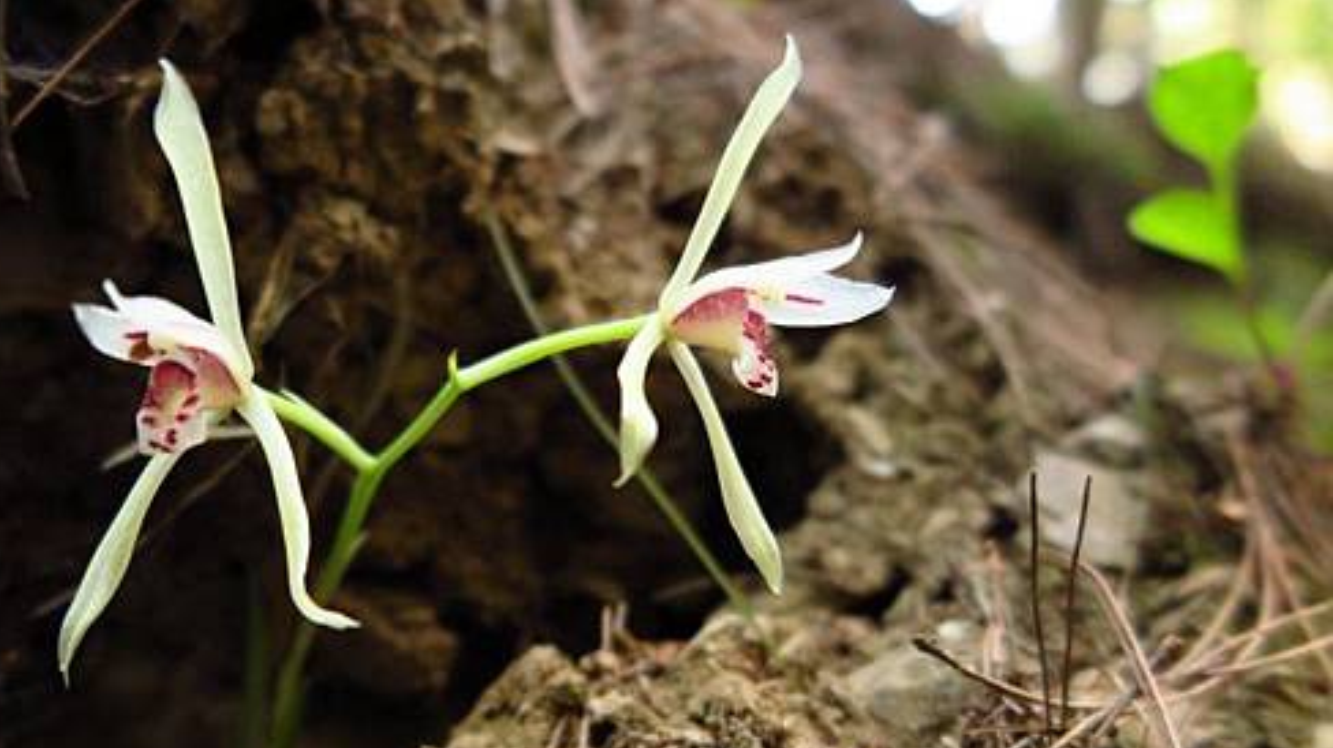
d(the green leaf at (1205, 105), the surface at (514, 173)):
8.1 centimetres
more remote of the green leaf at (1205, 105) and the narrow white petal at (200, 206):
the green leaf
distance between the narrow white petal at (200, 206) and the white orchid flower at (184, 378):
1.3 centimetres
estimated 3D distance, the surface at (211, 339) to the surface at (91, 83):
3.7 centimetres
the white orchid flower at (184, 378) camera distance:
12.3 centimetres
